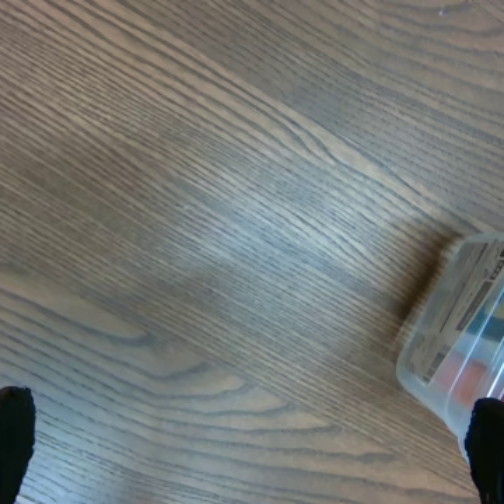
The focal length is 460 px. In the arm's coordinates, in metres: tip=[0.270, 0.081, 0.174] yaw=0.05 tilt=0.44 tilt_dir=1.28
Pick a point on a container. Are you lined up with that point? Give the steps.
Container: at (473, 322)
Where the gripper would land: (200, 297)
Offset right in the image ≈ 0.135 m
Offset up in the image ≈ -0.007 m
Image right, in the arm's axes = (cos(yaw), sin(yaw)) = (cos(0.05), sin(0.05)) = (0.999, 0.050)
Image up, in the arm's axes = (-sin(yaw), cos(yaw)) = (-0.050, 0.999)
Move = offset right · image right + offset up · image up = 0.135 · (0.999, 0.050) + (-0.007) · (-0.050, 0.999) = (0.135, 0.000) m
New position = tip + move = (0.270, 0.081) + (0.135, 0.000) = (0.405, 0.081) m
Length of the move = √(0.135² + 0.000²) = 0.135 m
Lined up (within 0.02 m)? 0.135 ≥ 0.02, so no
